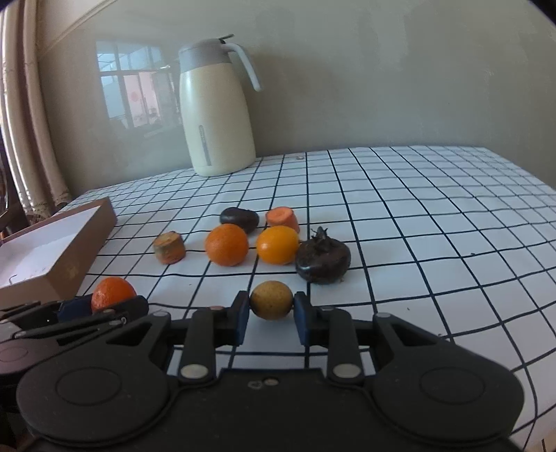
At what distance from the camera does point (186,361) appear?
0.061 m
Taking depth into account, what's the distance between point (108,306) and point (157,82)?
0.563 m
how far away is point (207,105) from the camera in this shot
0.407 m
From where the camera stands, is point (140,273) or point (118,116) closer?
point (140,273)
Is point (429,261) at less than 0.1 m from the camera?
no
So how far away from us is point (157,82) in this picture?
0.492 m
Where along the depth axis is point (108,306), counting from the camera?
0.141 m
